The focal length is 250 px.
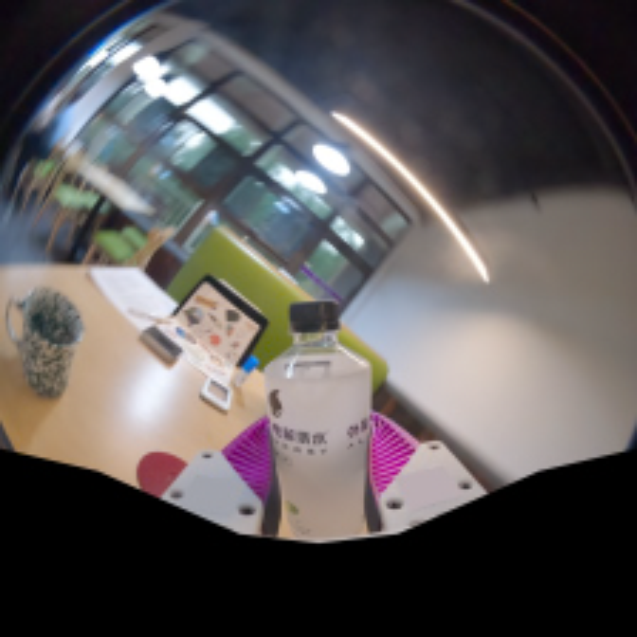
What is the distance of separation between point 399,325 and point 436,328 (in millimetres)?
384

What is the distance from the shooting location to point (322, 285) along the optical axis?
276.9 centimetres

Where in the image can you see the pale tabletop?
(100,356)

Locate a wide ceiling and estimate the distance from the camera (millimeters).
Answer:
(427, 172), 2056 millimeters

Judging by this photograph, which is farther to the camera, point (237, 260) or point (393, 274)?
point (393, 274)

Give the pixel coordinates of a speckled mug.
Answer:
[44,334]

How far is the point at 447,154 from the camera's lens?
169.4 centimetres

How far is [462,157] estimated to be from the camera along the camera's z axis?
5.271 feet

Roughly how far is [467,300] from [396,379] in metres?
0.72

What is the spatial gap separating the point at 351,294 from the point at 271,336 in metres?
1.81

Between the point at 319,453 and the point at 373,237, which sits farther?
the point at 373,237

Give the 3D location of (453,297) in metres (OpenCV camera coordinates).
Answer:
(0.957, -0.143, 1.597)

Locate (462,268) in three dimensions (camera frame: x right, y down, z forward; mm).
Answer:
(1103, -376, 1679)

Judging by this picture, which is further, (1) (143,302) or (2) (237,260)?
(2) (237,260)

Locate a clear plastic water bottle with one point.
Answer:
[319, 422]

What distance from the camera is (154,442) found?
23.3 centimetres

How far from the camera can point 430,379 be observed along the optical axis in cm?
132.4

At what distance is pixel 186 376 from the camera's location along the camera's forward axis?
44.1 cm

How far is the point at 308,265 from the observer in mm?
2676

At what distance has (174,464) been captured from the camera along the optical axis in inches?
8.69

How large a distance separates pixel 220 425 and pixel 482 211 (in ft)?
8.14
